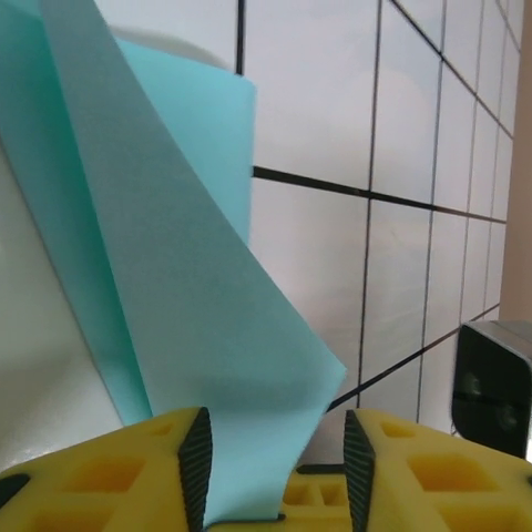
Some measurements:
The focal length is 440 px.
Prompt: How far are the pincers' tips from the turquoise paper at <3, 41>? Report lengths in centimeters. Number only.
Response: 9.5

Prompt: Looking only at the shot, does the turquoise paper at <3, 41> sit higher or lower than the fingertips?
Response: higher

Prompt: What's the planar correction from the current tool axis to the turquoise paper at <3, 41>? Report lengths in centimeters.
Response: 5.3 left, 7.4 up

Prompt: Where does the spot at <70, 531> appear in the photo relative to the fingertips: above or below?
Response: below

